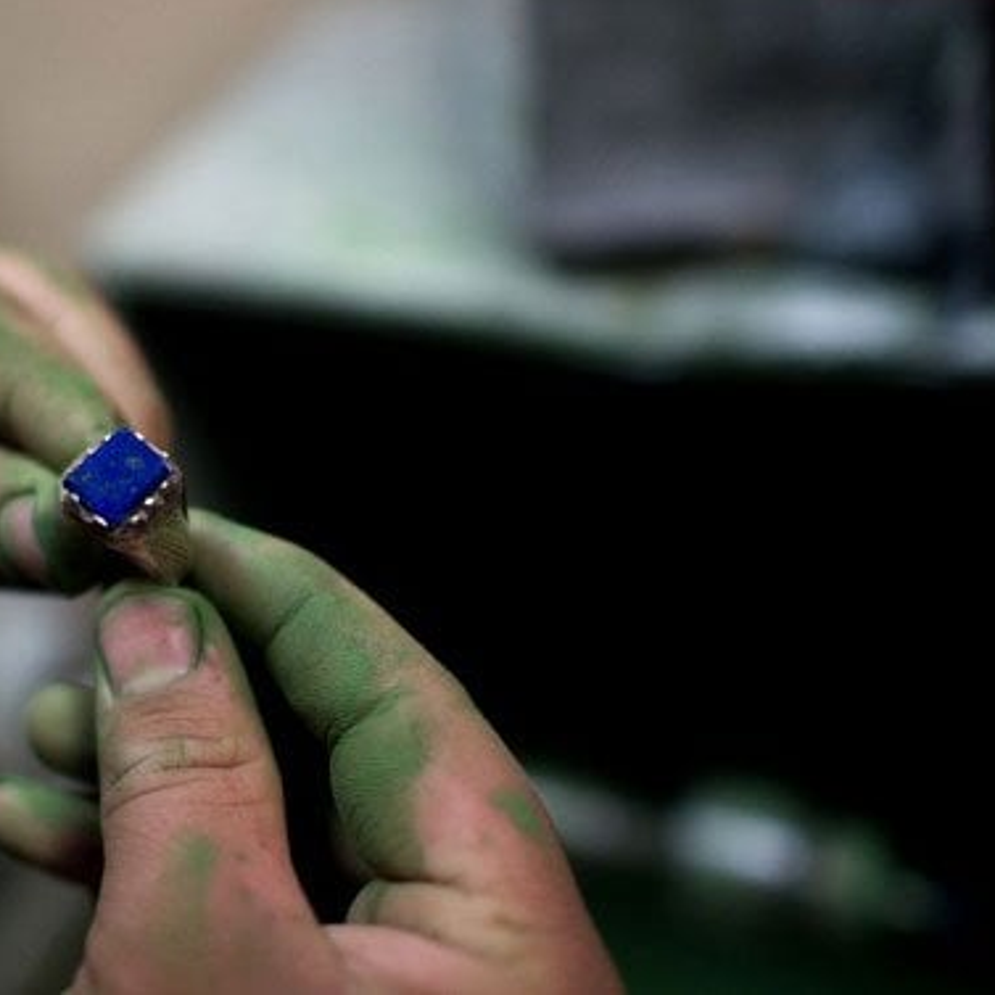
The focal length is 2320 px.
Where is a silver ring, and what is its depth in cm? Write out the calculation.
Location: (133, 502)
Endpoints: (91, 447), (183, 576)
Span in the image = √((183 − 91)² + (576 − 447)²) = 158 px
Physical span ≈ 2.1 cm
Depth = focal length × physical span ÷ span in the image = 2320 × 2.1 ÷ 158 = 30.8 cm
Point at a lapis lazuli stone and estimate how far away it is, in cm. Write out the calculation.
Location: (117, 476)
Endpoints: (80, 500), (157, 452)
Span in the image = √((157 − 80)² + (500 − 452)²) = 91 px
Physical span ≈ 1.2 cm
Depth = focal length × physical span ÷ span in the image = 2320 × 1.2 ÷ 91 = 30.6 cm
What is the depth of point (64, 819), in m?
0.353
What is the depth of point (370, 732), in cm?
31.4
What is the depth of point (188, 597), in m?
0.325
